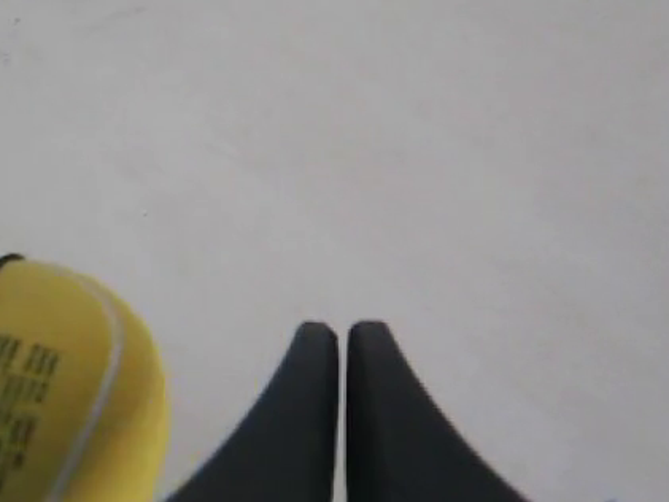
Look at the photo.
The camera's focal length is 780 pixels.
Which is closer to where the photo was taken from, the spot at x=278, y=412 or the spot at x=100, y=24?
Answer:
the spot at x=278, y=412
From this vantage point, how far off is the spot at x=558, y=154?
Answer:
13.8 inches
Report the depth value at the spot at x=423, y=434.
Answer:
3.4 inches
